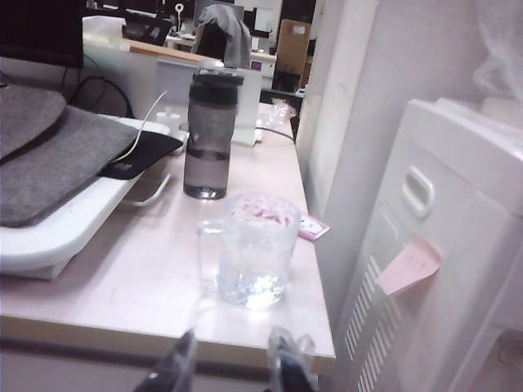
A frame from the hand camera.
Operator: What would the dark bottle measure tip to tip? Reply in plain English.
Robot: The estimated length of the dark bottle is 7.6in.
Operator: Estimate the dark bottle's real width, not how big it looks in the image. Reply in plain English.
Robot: The real-world width of the dark bottle is close to 2.6in.
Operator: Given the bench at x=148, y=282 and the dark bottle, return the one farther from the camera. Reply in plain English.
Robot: Of the bench and the dark bottle, the more remote from the camera is the dark bottle.
